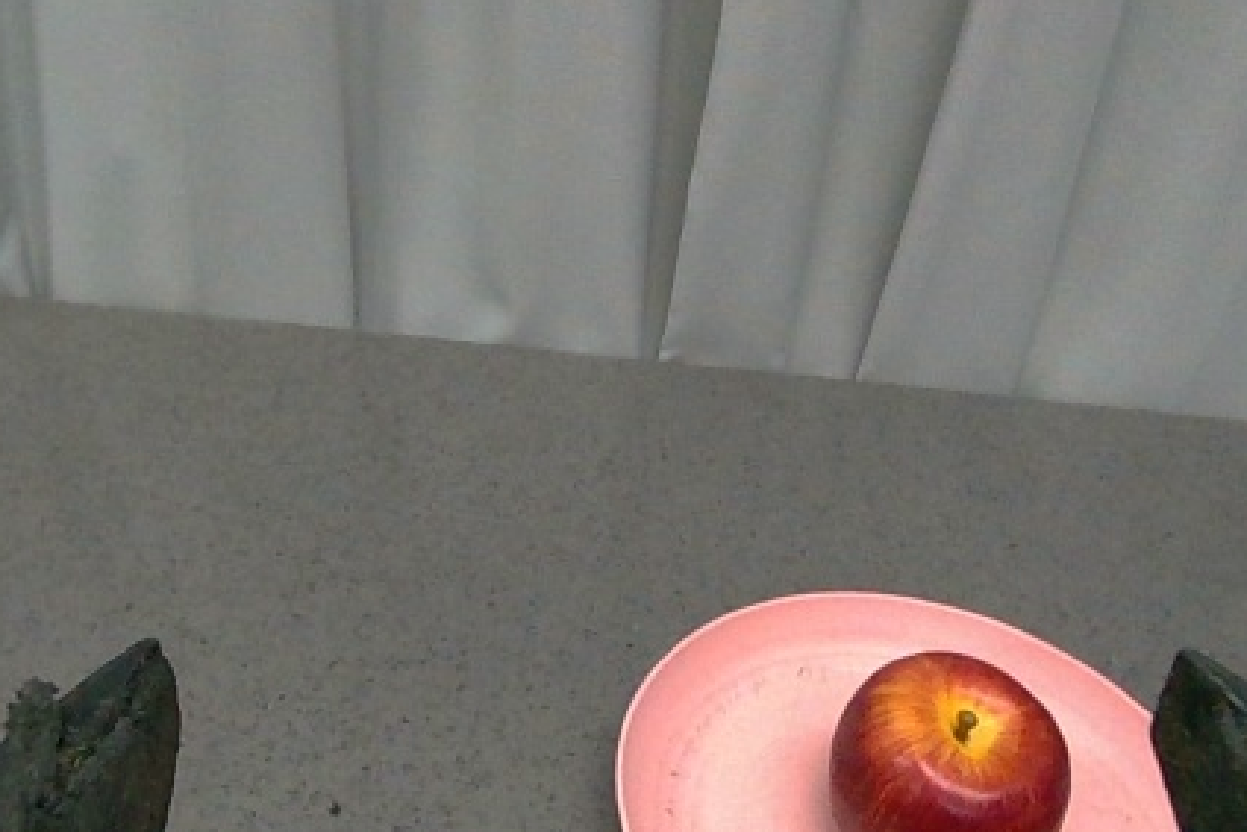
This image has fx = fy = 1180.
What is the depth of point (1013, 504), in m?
0.65
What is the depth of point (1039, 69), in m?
0.62
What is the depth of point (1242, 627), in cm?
56.9
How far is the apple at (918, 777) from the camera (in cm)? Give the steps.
Physical size ≈ 7.7 cm
Opposite edges: (830, 777), (1069, 777)
Size in pixels = 1069 - 830 = 239 px
Depth = focal length × physical size / size in pixels = 1180 × 7.7 / 239 = 38.0 cm
